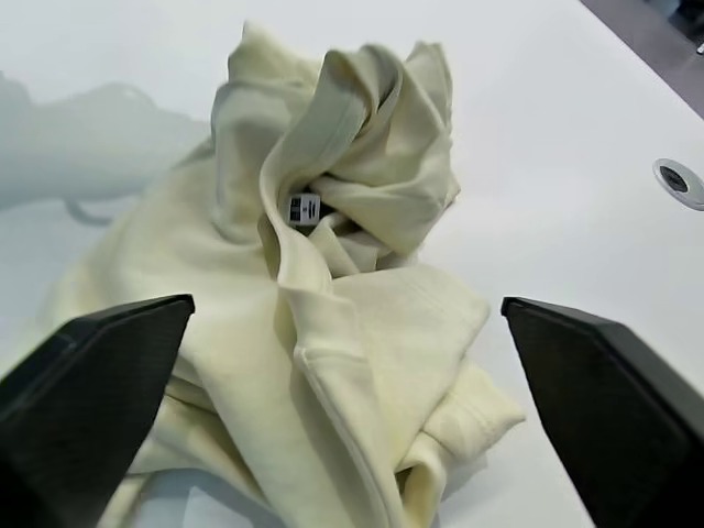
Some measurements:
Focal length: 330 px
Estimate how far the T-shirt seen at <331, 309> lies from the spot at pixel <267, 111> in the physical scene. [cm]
10.5 centimeters.
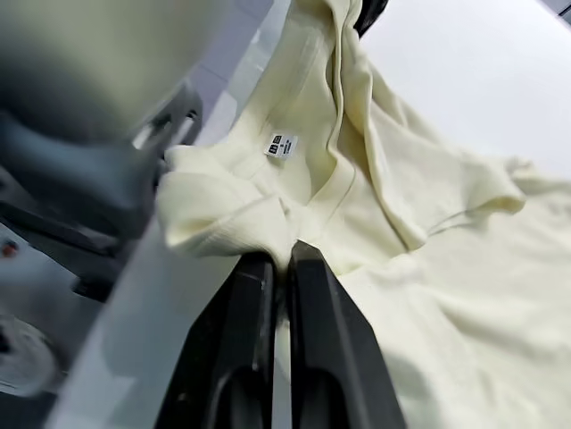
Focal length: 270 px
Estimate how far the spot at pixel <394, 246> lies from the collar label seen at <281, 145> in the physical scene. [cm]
10.2 centimeters.
